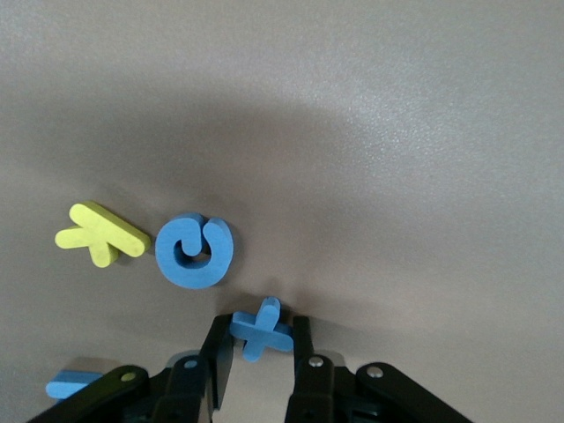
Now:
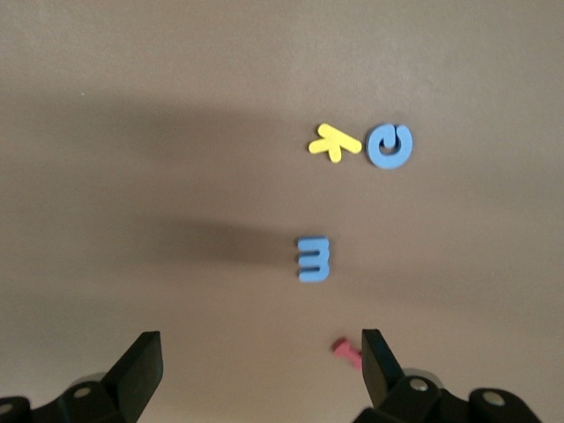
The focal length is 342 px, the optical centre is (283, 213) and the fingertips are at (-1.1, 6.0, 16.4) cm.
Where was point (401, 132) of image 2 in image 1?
[211, 233]
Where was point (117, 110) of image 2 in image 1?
out of view
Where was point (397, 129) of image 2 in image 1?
[205, 228]
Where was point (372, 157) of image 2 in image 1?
[163, 267]
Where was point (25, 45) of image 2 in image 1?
out of view
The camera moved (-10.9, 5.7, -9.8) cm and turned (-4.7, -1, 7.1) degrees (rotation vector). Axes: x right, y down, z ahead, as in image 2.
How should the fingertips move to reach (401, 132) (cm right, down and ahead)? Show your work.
Same point in image 1: (211, 233)
Lens distortion: small
Corrected for the turn = (211, 233) rotated by (4.7, 1, -7.1) degrees = (219, 213)
Disparity in x = 219 - 401 = -182 px
Pixels from centre = 219 - 283 = -64 px
Depth = (focal length * move right - pixels from centre * move ahead) / disparity = (342 * (-10.9) - (-64) * (-9.8)) / (-182) = (-3727.8 - 627.2) / (-182) = -4355 / (-182) = 23.9 cm
Right of the camera = (x - centre x) * depth / focal length = (401 - 283) * 23.9 / 342 = 8.2 cm
Down from the camera = (y - centre y) * depth / focal length = (132 - 213) * 23.9 / 342 = -5.7 cm
From the fingertips = (right, down, depth) - fingertips = (8.2, -5.7, 23.9) - (-1.1, 6.0, 16.4) = (9.3, -11.7, 7.5) cm
Would the fingertips close on that exact spot? no
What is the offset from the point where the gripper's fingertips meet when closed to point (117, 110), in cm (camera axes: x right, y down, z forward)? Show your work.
Same point in image 1: out of view, so can't triangulate
Depth by eye ~ 23.9 cm
Right of the camera = (x - centre x) * depth / focal length = (117 - 283) * 23.9 / 342 = -11.6 cm
Down from the camera = (y - centre y) * depth / focal length = (110 - 213) * 23.9 / 342 = -7.2 cm
From the fingertips = (right, down, depth) - fingertips = (-11.6, -7.2, 23.9) - (-1.1, 6.0, 16.4) = (-10.5, -13.2, 7.5) cm
Would the fingertips close on that exact spot? no
